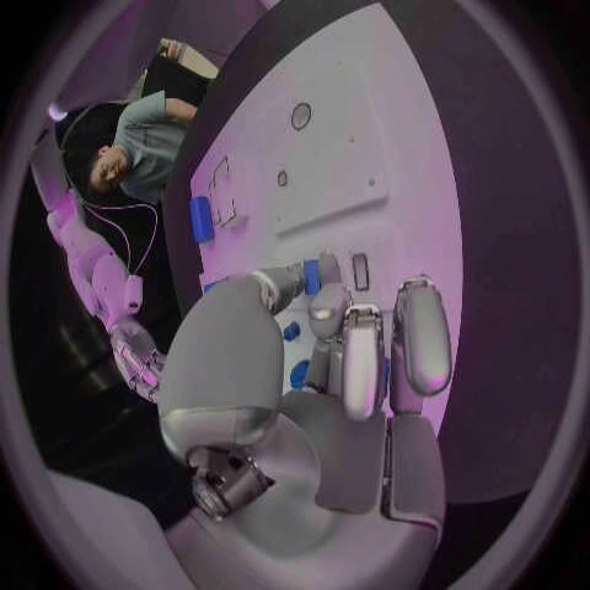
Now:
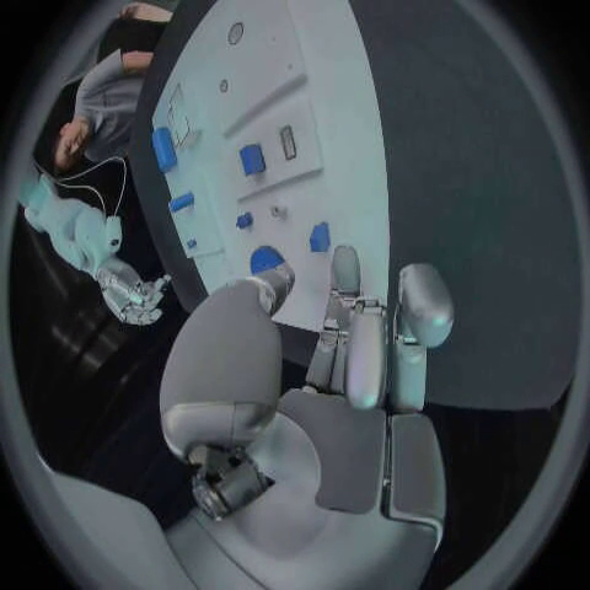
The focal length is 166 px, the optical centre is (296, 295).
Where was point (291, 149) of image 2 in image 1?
[364, 280]
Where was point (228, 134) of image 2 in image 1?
[282, 235]
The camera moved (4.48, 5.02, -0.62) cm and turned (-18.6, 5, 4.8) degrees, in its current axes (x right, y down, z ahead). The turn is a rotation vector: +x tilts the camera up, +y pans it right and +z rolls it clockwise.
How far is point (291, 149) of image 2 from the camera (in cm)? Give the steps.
In image 1: (364, 280)
Lens distortion: too large to triangulate
Estimated depth ≈ 12.6 cm
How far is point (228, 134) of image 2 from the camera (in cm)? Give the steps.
In image 1: (282, 235)
Lens distortion: too large to triangulate
Estimated depth ≈ 14.8 cm
